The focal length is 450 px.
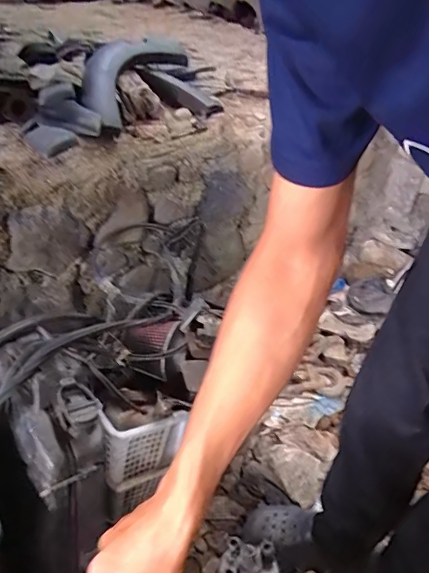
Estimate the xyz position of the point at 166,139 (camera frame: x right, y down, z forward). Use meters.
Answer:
(-0.137, -0.418, 1.280)

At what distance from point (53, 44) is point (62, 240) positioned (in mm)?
600

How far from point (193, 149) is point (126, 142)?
0.615ft

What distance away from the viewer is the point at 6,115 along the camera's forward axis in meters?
1.265

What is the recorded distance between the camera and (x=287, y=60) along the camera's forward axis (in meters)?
0.290

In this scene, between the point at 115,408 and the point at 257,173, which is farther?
the point at 257,173

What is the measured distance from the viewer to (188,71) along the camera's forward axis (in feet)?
5.208

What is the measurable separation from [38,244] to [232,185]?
603mm

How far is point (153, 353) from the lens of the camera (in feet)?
3.404

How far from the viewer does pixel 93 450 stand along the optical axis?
0.810m

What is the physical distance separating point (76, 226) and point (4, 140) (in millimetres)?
282

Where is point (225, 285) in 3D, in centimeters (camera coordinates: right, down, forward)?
(3.8, -0.3, 154.9)

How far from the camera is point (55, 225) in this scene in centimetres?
108.2

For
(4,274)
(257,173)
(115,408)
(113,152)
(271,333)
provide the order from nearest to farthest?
(271,333) → (115,408) → (4,274) → (113,152) → (257,173)

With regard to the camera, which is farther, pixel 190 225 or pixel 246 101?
pixel 246 101

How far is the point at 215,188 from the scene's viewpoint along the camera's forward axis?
53.16 inches

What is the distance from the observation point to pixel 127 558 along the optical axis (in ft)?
1.218

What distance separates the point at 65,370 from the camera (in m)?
0.984

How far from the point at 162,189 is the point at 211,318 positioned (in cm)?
41.7

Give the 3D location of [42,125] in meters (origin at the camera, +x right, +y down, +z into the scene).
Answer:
(-0.400, -0.374, 1.046)

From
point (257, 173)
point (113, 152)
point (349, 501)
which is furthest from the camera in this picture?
point (257, 173)

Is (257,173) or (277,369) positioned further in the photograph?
(257,173)

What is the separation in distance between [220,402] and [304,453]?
3.037ft
